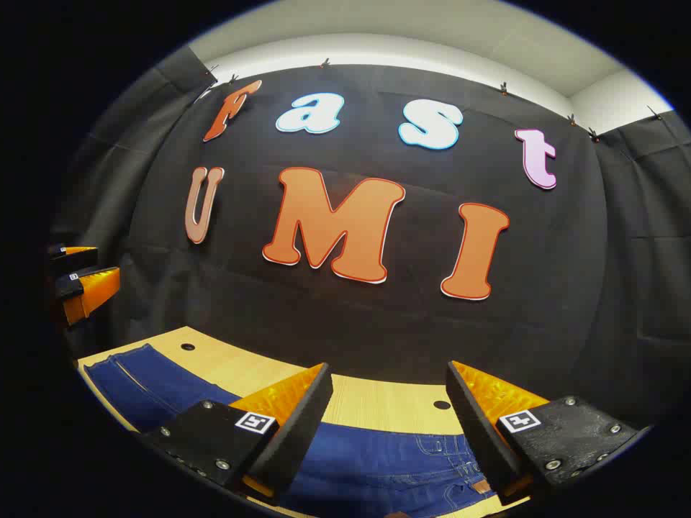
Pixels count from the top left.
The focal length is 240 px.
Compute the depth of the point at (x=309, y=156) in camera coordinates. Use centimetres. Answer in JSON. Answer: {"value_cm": 62.6}
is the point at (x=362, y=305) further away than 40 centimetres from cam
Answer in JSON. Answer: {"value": true}
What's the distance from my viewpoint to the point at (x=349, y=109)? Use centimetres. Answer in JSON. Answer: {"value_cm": 59.3}
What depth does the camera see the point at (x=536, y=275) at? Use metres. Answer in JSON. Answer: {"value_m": 0.503}
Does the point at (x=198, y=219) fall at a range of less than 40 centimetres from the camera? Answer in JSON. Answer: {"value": false}
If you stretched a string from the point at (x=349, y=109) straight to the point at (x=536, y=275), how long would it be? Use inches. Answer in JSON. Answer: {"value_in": 30.7}
